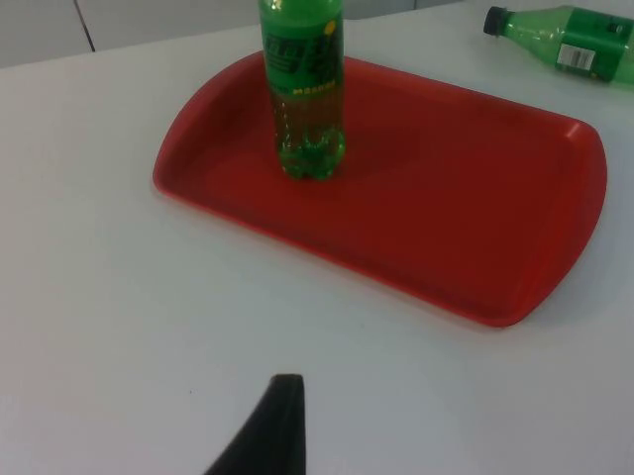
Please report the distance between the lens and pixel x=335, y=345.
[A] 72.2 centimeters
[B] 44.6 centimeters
B
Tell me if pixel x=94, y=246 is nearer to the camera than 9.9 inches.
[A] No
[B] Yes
A
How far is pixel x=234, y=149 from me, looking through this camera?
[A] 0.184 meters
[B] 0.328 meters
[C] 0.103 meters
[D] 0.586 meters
D
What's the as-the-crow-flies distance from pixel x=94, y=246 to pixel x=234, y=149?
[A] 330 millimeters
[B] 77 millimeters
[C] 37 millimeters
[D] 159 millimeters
D
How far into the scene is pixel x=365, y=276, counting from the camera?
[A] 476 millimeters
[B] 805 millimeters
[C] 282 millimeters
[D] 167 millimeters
A
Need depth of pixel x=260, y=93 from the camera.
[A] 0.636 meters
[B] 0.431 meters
A
